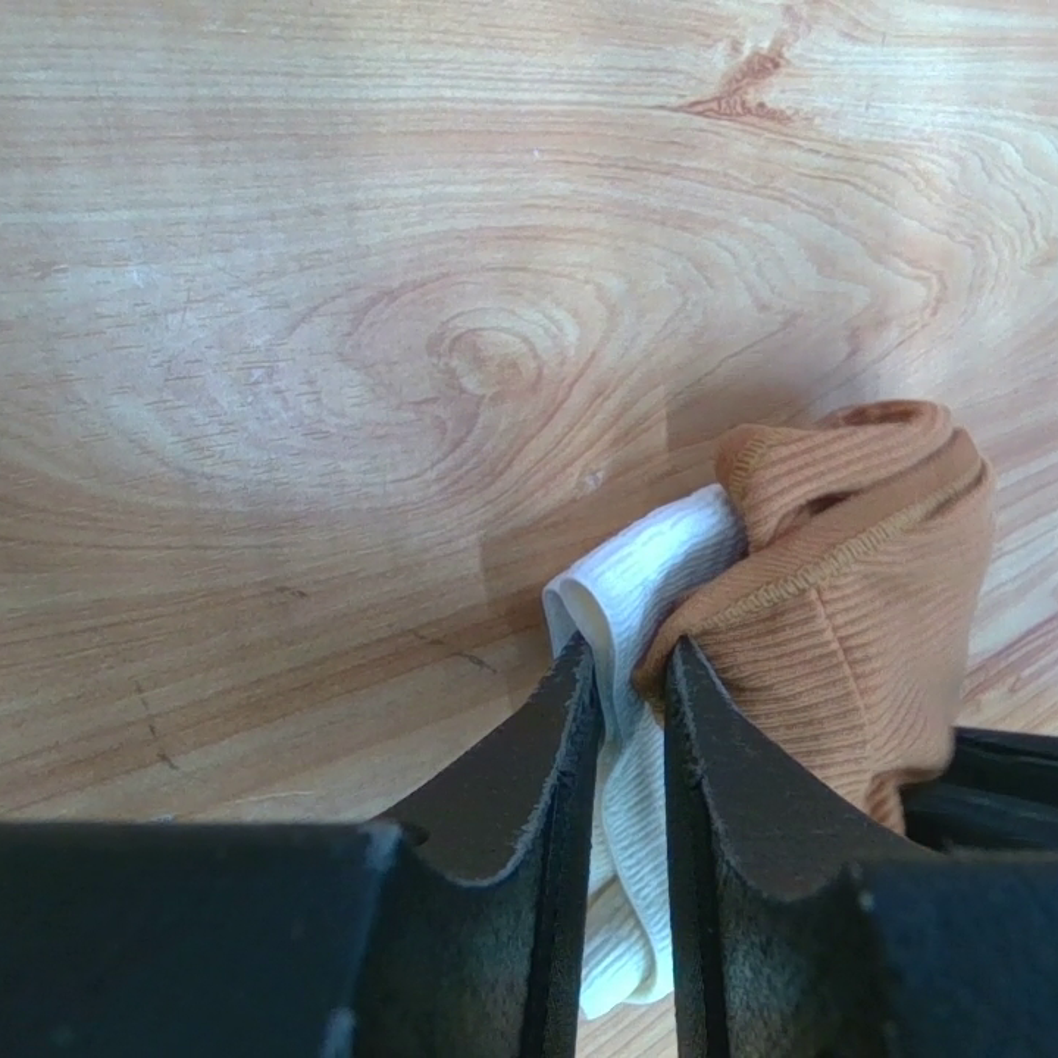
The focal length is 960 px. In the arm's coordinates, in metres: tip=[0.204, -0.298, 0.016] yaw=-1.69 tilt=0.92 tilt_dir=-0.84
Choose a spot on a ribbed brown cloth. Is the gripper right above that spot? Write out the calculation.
Ribbed brown cloth: at (828, 626)
Spot straight below the gripper: (589, 642)
Gap right in the image ≈ 0.015 m
Gap up in the image ≈ 0.009 m
Image right, in the arm's axes = (cos(yaw), sin(yaw)) = (cos(-1.69), sin(-1.69)) = (-0.119, -0.993)
Image up, in the arm's axes = (-sin(yaw), cos(yaw)) = (0.993, -0.119)
Move = gap right · image right + gap up · image up = 0.015 · (-0.119, -0.993) + 0.009 · (0.993, -0.119) = (0.007, -0.016) m
Goal = tip + move = (0.204, -0.298) + (0.007, -0.016) = (0.211, -0.314) m
Length of the move = √(0.007² + (-0.016)²) = 0.017 m
Lined up (within 0.02 m)? 0.017 < 0.02, so yes
